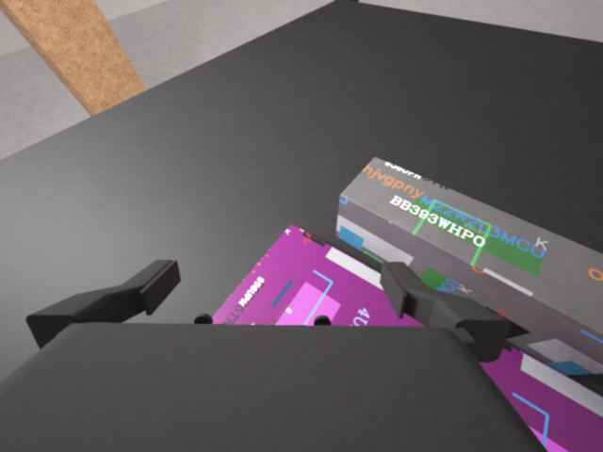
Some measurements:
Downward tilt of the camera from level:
56 degrees
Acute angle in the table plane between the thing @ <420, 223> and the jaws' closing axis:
38 degrees
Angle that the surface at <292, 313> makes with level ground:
0 degrees
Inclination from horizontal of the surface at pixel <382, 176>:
0 degrees
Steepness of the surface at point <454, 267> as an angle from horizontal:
90 degrees
